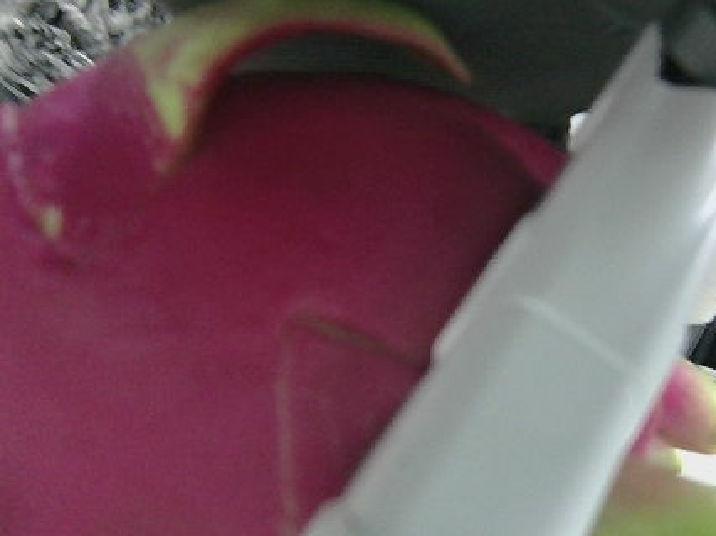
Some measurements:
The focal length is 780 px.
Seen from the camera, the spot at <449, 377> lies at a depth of 65 mm.
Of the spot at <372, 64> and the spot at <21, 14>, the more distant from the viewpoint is the spot at <21, 14>.
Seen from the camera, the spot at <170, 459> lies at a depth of 85 mm.
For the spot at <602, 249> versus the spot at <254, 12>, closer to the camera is the spot at <602, 249>.
